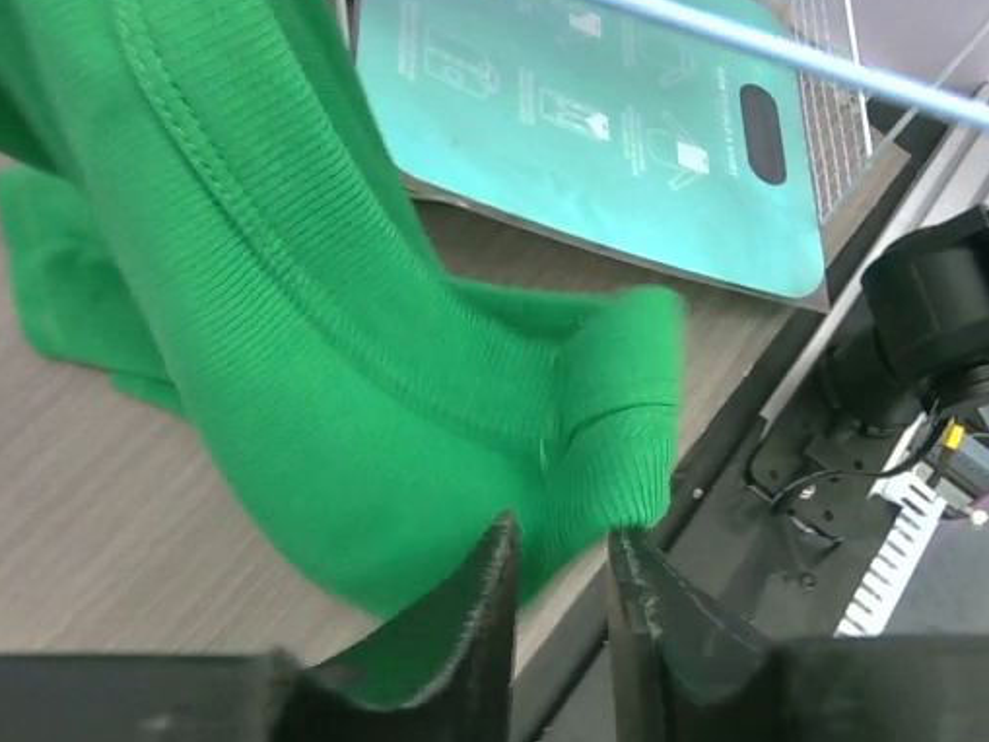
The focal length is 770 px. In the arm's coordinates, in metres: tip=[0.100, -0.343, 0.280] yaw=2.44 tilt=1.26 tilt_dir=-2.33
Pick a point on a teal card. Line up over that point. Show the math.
Teal card: pixel (578, 119)
Where the gripper would land: (475, 666)
Error right in the image: about 0.039 m
Error up in the image: about 0.298 m
Image right, in the arm's axes = (cos(yaw), sin(yaw)) = (cos(2.44), sin(2.44)) = (-0.764, 0.645)
Image up, in the arm's axes = (-sin(yaw), cos(yaw)) = (-0.645, -0.764)
Move = error right * image right + error up * image up = 0.039 * (-0.764, 0.645) + 0.298 * (-0.645, -0.764) = (-0.222, -0.203) m
New position = tip + move = (0.100, -0.343) + (-0.222, -0.203) = (-0.122, -0.546) m
Distance to move = sqrt((-0.222)^2 + (-0.203)^2) = 0.301 m
Lined up already (within 0.02 m)? 0.301 >= 0.02, so no
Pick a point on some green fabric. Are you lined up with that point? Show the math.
Green fabric: pixel (220, 245)
Where the gripper would land: (475, 666)
Error right in the image: about -0.073 m
Error up in the image: about 0.055 m
Image right, in the arm's axes = (cos(yaw), sin(yaw)) = (cos(2.44), sin(2.44)) = (-0.764, 0.645)
Image up, in the arm's axes = (-sin(yaw), cos(yaw)) = (-0.645, -0.764)
Move = error right * image right + error up * image up = -0.073 * (-0.764, 0.645) + 0.055 * (-0.645, -0.764) = (0.020, -0.089) m
New position = tip + move = (0.100, -0.343) + (0.020, -0.089) = (0.120, -0.432) m
Distance to move = sqrt(0.020^2 + (-0.089)^2) = 0.091 m
Lined up (within 0.02 m)? 0.091 >= 0.02, so no
